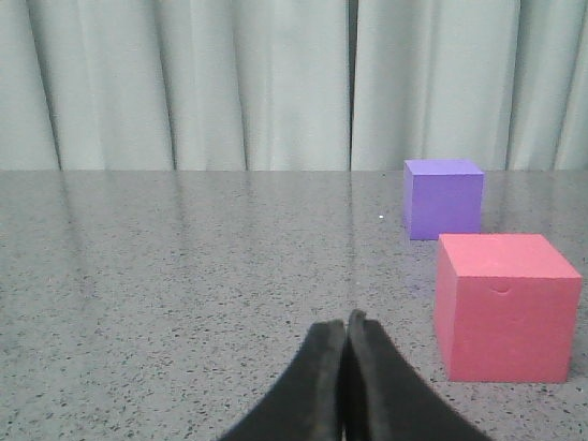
Please say whether the pink-red cube at <509, 290> is too wide for gripper fingers that open to 1.8 inches. Return a boolean. true
Quick one: is the pink-red cube at <509, 290> closer to the lens than the purple cube at <442, 203>, or farther? closer
To bring the purple cube at <442, 203> over to the pink-red cube at <509, 290>, does the robot need to move it down or up in the image? down
